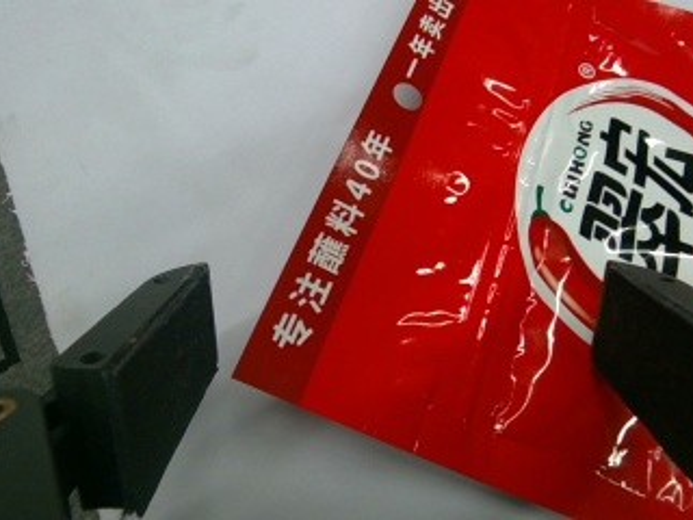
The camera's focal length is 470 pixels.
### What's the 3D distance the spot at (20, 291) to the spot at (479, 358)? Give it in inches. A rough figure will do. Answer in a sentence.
distance from the spot at (20, 291) to the spot at (479, 358) is roughly 34 in

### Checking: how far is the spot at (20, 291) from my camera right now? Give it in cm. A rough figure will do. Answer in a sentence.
From the viewpoint of this photo, the spot at (20, 291) is 76 cm away.

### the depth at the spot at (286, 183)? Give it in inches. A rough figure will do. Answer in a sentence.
The spot at (286, 183) sits 5 in from the camera.

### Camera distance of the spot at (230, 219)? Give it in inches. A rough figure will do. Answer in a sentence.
The spot at (230, 219) sits 5 in from the camera.

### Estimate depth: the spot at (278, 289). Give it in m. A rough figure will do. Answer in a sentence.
The depth of the spot at (278, 289) is 0.09 m.

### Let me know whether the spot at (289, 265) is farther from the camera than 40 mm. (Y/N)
Y

